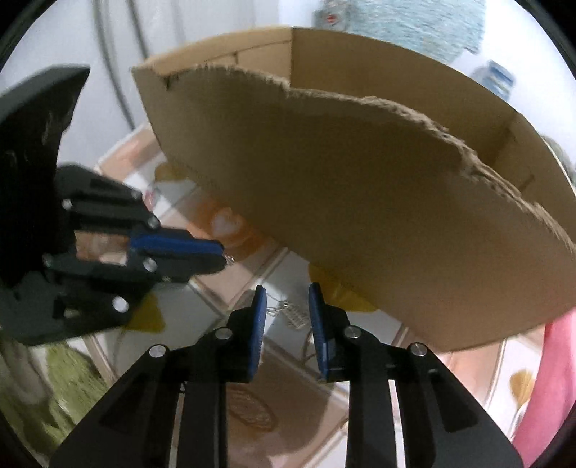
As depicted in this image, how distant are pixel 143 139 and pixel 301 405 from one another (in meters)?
0.36

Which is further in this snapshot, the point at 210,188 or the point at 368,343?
the point at 210,188

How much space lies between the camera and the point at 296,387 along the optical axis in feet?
0.36

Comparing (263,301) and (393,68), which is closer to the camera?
(263,301)

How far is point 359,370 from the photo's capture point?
0.06 meters

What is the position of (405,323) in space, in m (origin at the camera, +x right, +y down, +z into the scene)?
(0.077, 0.055, 0.121)

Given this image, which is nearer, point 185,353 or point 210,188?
point 185,353

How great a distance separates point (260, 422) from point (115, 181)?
193 mm

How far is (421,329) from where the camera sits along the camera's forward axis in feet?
0.36

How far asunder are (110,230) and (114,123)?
1315 mm

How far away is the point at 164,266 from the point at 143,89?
5.51 inches

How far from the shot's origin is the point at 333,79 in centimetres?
22.4

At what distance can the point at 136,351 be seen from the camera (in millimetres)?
116

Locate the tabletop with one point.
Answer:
(230,306)

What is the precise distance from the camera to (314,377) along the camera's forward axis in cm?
11.4

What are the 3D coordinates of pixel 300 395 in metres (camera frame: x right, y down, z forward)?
(0.009, 0.094, 0.108)

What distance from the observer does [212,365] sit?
0.197ft

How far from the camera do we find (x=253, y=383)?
0.368ft
